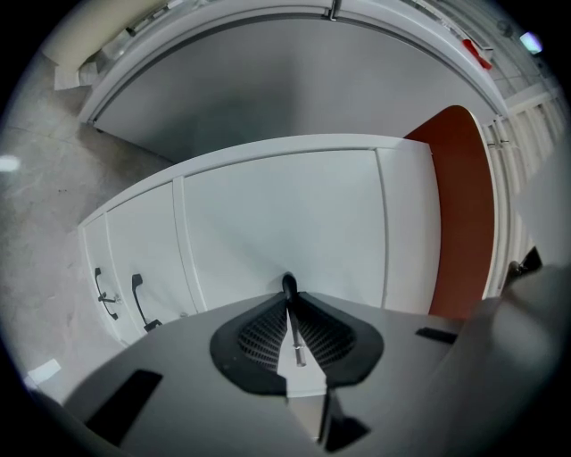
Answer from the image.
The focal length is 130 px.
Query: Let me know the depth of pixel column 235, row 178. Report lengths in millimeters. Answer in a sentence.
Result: From where the picture was taken, pixel column 235, row 178 is about 91 millimeters away.
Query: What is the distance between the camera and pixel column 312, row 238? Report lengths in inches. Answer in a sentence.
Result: Pixel column 312, row 238 appears at a camera distance of 4 inches.
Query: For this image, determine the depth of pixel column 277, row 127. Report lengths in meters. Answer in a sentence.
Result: The camera is separated from pixel column 277, row 127 by 0.46 meters.
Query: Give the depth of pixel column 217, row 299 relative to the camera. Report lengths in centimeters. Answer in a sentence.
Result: From the viewpoint of this photo, pixel column 217, row 299 is 10 centimeters away.
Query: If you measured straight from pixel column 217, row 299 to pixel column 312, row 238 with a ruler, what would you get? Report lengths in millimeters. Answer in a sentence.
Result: From pixel column 217, row 299 to pixel column 312, row 238 it is 97 millimeters.
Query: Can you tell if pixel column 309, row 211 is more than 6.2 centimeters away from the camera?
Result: Yes
